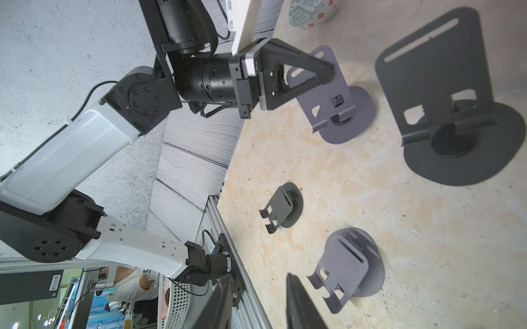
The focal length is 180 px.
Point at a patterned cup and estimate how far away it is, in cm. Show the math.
Location: (311, 11)
Edges: (288, 14), (333, 14)
Size in the image = 333 - 288 = 45 px
Physical size ≈ 9.3 cm
Distance from the camera = focal length * physical size / size in the image = 180 * 9.3 / 45 = 37.2 cm
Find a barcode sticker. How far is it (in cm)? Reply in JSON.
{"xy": [55, 281], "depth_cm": 70.9}
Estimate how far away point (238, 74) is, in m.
0.19
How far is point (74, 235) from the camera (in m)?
0.28
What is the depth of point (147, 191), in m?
0.64
